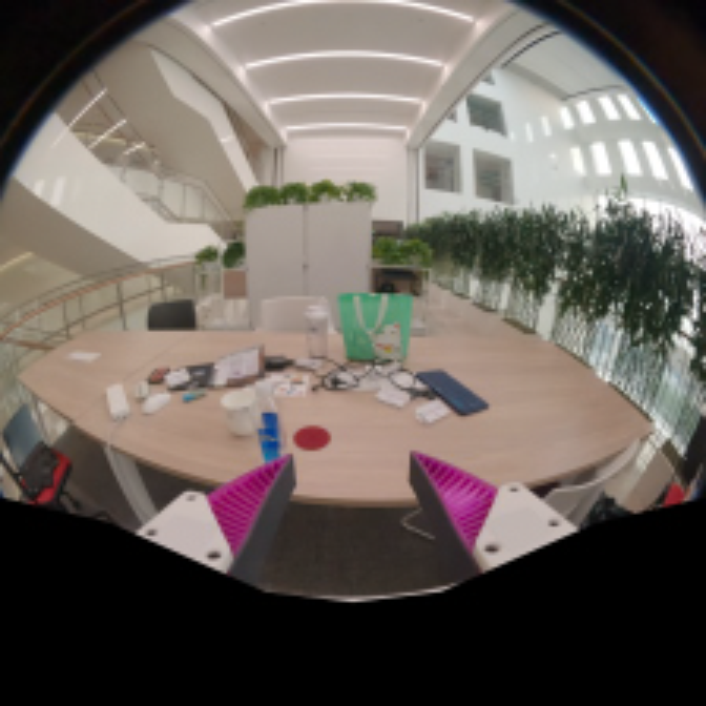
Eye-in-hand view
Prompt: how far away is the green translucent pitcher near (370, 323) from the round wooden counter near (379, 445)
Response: about 527 millimeters

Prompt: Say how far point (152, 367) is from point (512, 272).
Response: about 3738 millimeters

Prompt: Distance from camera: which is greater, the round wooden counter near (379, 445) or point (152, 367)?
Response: point (152, 367)

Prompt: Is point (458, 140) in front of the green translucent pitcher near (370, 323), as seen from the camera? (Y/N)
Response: N

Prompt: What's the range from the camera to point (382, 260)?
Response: about 3202 millimeters

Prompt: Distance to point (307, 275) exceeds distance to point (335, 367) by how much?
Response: about 2074 millimeters

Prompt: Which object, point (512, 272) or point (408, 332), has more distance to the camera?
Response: point (512, 272)

